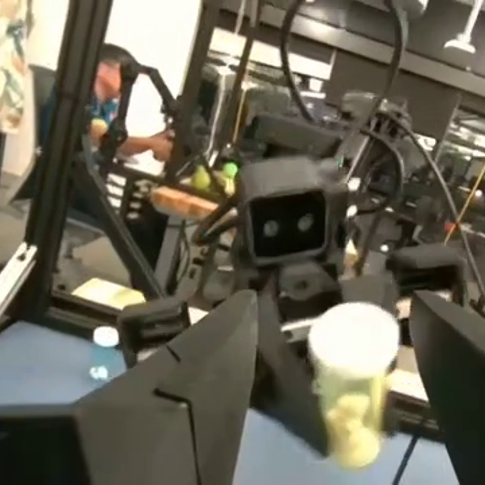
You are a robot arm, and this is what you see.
Query: Shift needed to aim at the white cap at pixel [354, 330], excluding any forward motion?
Options: right 6 mm; down 22 mm | right 6 mm; up 22 mm
Result: right 6 mm; down 22 mm
Query: Guess how far the white cap at pixel [354, 330] is from the lens.
Options: 568 mm | 226 mm | 143 mm | 359 mm
Result: 143 mm
